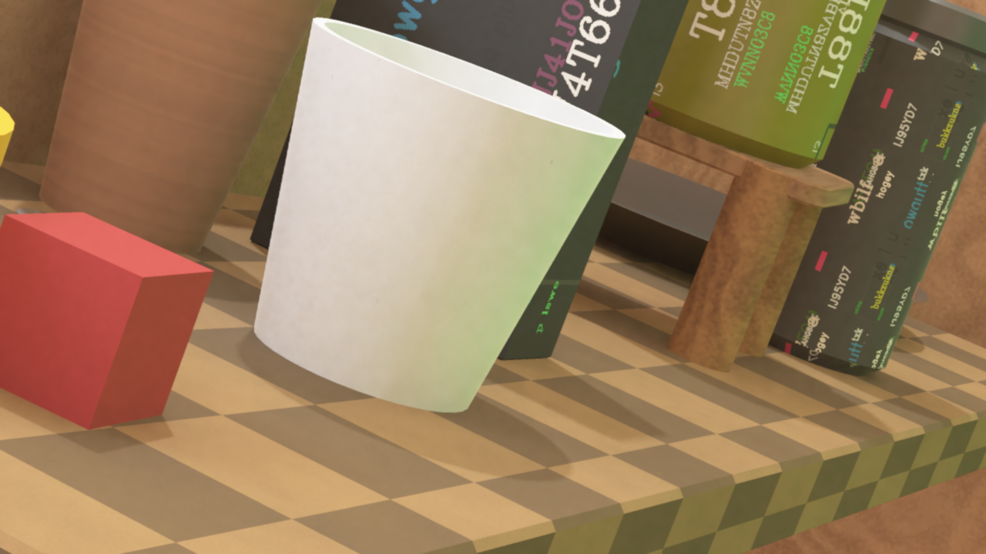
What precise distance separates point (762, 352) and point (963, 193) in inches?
13.88

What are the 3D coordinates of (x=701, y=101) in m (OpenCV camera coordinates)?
(0.072, -0.061, 0.848)

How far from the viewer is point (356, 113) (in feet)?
2.002

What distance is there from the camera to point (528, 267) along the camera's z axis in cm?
62.9

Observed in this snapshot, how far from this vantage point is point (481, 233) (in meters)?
0.614

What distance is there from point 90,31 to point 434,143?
0.140 meters

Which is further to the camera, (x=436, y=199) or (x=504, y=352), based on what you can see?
(x=504, y=352)

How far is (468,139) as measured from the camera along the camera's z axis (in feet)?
1.978

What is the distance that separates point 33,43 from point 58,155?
0.051m

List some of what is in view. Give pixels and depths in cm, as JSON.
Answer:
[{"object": "jar", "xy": [896, 181], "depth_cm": 93.5}]

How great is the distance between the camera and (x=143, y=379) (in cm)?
51.8

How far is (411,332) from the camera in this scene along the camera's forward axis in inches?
24.42

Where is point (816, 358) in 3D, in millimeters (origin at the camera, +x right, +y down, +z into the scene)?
(125, 31, 950)

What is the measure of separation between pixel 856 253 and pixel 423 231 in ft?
1.194

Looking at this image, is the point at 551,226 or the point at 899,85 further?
the point at 899,85

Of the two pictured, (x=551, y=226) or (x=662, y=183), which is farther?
(x=662, y=183)

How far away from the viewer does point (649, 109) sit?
0.859 meters

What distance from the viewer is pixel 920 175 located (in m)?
0.937
